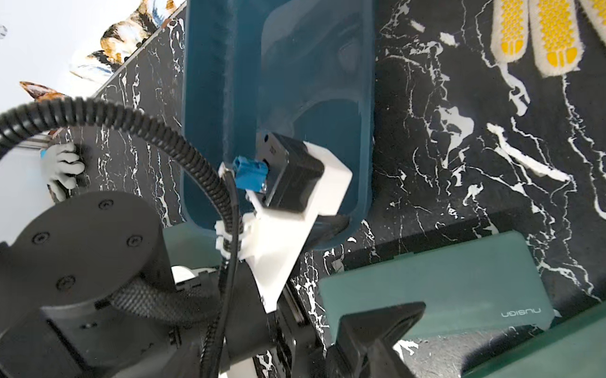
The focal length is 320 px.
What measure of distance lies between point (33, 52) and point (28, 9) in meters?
0.101

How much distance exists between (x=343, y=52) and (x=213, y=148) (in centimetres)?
20.2

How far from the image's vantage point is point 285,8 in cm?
41.9

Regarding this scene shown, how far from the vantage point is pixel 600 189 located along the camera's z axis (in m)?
0.265

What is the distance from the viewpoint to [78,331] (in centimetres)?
11.6

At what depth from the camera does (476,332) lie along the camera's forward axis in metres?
0.308

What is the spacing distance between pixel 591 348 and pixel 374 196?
19.7cm

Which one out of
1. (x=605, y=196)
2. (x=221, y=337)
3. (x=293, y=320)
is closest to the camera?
(x=221, y=337)

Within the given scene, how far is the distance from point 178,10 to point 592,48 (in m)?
0.556

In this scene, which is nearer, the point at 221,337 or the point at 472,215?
the point at 221,337

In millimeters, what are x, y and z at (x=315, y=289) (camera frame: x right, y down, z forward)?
(13, 112, 390)

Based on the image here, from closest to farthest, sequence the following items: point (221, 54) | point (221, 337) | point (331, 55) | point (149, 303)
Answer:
point (149, 303), point (221, 337), point (331, 55), point (221, 54)

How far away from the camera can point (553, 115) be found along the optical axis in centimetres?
28.0

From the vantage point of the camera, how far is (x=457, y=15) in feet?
1.036

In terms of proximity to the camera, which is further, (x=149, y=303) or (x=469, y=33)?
(x=469, y=33)

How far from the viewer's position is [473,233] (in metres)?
0.308

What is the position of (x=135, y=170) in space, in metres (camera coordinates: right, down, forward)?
(-0.318, -0.034, 0.582)

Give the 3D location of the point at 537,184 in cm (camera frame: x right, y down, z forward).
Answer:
(20.0, -0.4, 28.5)

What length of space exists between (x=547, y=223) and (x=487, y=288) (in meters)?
0.072

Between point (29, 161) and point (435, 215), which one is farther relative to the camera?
point (29, 161)

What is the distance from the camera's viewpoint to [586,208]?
0.269 metres

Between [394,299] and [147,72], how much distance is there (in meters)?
0.549

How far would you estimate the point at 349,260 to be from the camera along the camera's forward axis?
0.369 metres
